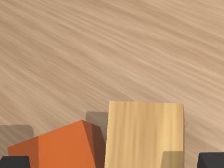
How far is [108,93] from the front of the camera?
215 millimetres

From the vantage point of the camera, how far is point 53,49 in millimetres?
235

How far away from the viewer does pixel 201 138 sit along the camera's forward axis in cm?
19.4

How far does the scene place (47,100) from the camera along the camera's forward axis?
225mm

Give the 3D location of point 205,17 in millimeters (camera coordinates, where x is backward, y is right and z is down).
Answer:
(-212, 65, -47)

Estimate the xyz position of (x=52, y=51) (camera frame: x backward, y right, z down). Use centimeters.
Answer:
(-23.4, -4.8, -2.6)

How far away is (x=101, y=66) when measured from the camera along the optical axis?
0.221m

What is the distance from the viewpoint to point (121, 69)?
217 millimetres

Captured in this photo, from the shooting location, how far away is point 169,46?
0.213 m

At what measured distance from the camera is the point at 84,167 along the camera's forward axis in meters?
0.167

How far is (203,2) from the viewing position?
21.5cm
